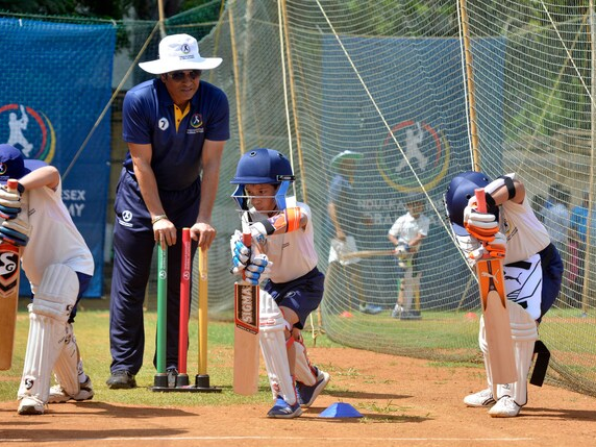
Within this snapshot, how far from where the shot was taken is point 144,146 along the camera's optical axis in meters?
14.2

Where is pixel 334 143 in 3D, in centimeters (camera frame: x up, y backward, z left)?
(82, -2250, -38)

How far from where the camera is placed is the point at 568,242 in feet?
63.0

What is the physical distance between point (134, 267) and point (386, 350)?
5511mm

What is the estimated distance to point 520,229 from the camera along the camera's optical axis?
1237cm

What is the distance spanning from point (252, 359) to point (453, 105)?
8.51 metres

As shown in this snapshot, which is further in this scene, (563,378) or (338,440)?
(563,378)

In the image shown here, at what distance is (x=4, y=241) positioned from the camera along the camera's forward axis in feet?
37.9

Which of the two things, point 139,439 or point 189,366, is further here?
point 189,366

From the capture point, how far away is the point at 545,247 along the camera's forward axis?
497 inches

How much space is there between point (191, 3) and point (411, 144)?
2499 cm

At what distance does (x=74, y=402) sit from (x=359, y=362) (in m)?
5.85

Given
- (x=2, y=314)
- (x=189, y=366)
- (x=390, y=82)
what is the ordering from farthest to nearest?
(x=390, y=82), (x=189, y=366), (x=2, y=314)

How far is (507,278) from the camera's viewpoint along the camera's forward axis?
40.4ft

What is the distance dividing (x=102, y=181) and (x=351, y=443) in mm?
22369

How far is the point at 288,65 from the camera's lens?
75.8 ft

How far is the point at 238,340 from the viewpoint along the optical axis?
1151 centimetres

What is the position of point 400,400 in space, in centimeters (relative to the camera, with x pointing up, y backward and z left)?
(-107, -1329, -62)

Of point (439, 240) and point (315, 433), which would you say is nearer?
point (315, 433)

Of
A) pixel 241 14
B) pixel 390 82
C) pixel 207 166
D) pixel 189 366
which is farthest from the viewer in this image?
pixel 241 14

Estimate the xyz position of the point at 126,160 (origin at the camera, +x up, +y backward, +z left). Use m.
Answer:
(0.42, -14.85, 1.15)

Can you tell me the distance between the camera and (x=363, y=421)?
440 inches

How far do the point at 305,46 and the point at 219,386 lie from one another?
889 cm
